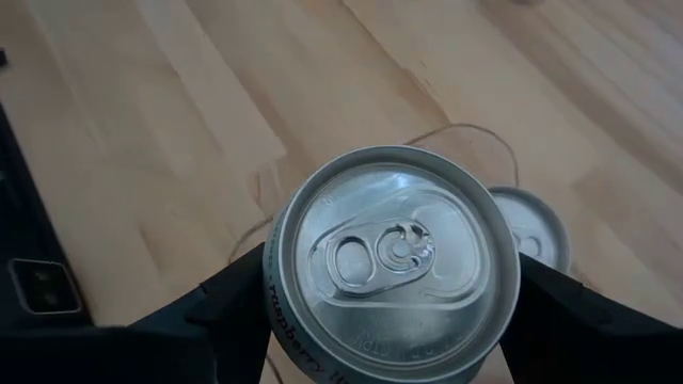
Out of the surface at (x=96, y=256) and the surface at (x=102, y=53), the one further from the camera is the surface at (x=102, y=53).
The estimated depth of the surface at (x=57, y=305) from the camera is 24.1 centimetres.
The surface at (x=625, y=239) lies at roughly 28.4 centimetres from the camera.
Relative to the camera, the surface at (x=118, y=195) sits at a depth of 29.9 centimetres.
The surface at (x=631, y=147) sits 31.2 centimetres from the camera.
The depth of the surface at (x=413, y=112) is 32.6 centimetres.
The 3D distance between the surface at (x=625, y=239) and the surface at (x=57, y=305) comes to 43.8 centimetres.
